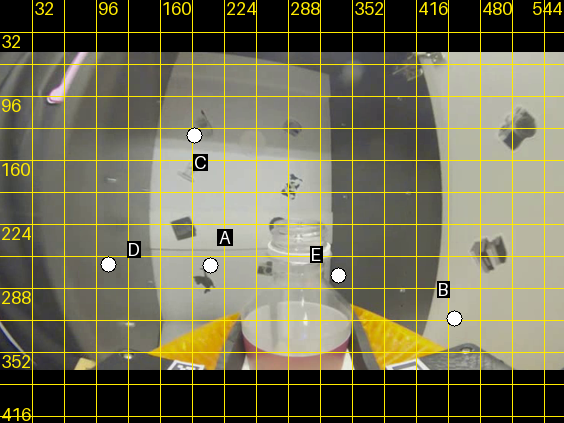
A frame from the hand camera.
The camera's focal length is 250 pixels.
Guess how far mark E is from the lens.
~49.5 centimeters
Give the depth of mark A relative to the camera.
~42.7 centimeters
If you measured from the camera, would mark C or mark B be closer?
Mark B
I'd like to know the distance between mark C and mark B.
~53.3 centimeters
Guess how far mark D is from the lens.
~17.1 centimeters
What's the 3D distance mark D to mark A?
~26.4 centimeters
